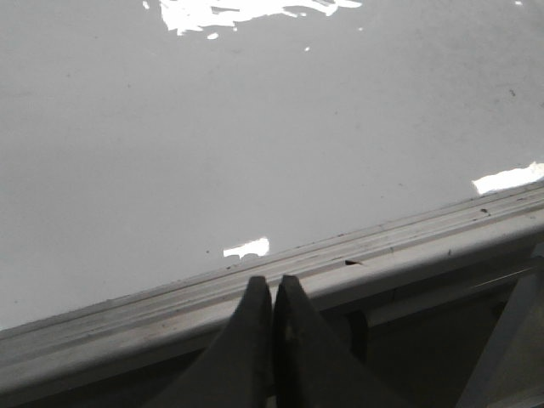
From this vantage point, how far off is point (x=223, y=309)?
About 6.0 inches from the camera.
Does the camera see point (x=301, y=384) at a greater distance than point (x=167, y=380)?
No
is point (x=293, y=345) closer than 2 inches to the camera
No
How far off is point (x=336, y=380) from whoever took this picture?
2.7 inches.
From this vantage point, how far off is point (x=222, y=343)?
It's about 3.1 inches away.
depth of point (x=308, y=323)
That's 3.4 inches.
